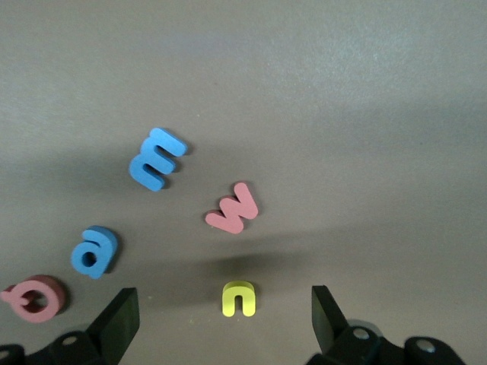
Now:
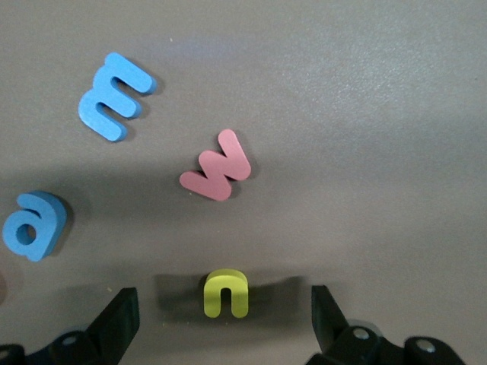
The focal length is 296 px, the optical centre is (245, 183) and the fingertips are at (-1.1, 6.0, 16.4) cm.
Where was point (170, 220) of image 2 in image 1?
[196, 246]
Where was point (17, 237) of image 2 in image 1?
[82, 261]
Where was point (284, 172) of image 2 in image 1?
[282, 210]
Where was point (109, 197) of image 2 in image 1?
[152, 230]
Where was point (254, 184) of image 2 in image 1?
[261, 219]
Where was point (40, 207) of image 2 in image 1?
[100, 239]
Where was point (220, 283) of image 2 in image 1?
[234, 292]
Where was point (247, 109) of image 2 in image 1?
[256, 165]
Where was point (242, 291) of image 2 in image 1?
[250, 297]
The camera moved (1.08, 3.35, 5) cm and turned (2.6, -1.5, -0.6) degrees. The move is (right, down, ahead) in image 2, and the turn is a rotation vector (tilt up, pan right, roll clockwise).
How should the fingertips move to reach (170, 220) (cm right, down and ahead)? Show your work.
Match in image 1: (196, 246)
Lens distortion: small
Without the rotation = (196, 246) rotated by (-2.6, 1.5, 0.6) degrees = (203, 259)
Shift in y = 259 - 220 = 39 px
Pixels from centre = 259 - 183 = 76 px
Depth = (focal length * move down - pixels from centre * move ahead) / shift = (296 * 3.35 - 76 * 5) / 39 = (991.6 - 380) / 39 = 611.6 / 39 = 15.7 cm
Right of the camera = (x - centre x) * depth / focal length = (170 - 245) * 15.7 / 296 = -4.0 cm
Down from the camera = (y - centre y) * depth / focal length = (220 - 183) * 15.7 / 296 = 2.0 cm
Offset = (right, down, depth) - fingertips = (-4.0, 2.0, 15.7) - (-1.1, 6.0, 16.4) = (-2.9, -4.0, -0.7) cm
Would the fingertips close on that exact spot? no
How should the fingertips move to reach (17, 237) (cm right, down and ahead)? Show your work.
Match in image 1: (82, 261)
Lens distortion: small
Without the rotation = (82, 261) rotated by (-2.6, 1.5, 0.6) degrees = (89, 273)
Shift in x = 89 - 17 = 72 px
Pixels from centre = 89 - 245 = -156 px
Depth = (focal length * move right - pixels from centre * move ahead) / shift = (296 * 1.08 - (-156) * 5) / 72 = (319.68 - (-780)) / 72 = 1099.68 / 72 = 15.3 cm
Right of the camera = (x - centre x) * depth / focal length = (17 - 245) * 15.3 / 296 = -11.8 cm
Down from the camera = (y - centre y) * depth / focal length = (237 - 183) * 15.3 / 296 = 2.8 cm
Offset = (right, down, depth) - fingertips = (-11.8, 2.8, 15.3) - (-1.1, 6.0, 16.4) = (-10.7, -3.2, -1.1) cm
Would the fingertips close on that exact spot? no
